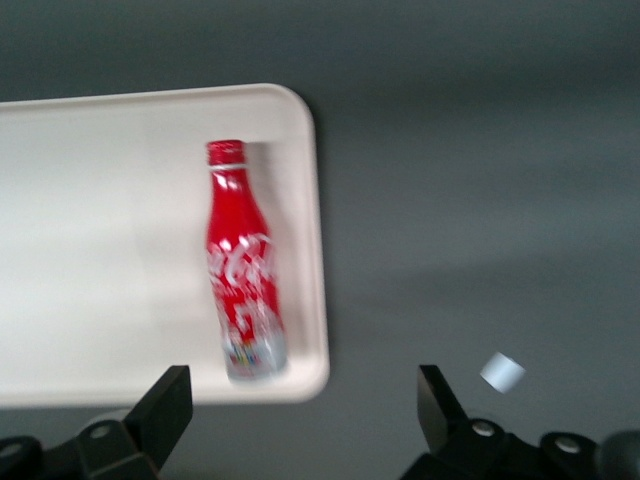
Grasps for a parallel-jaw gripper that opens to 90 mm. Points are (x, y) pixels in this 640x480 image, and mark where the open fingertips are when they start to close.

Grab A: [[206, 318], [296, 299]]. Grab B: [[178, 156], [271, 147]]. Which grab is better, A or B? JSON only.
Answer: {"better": "A", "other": "off_balance"}

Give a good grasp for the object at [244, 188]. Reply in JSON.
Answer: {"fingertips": [[201, 271], [288, 267]]}

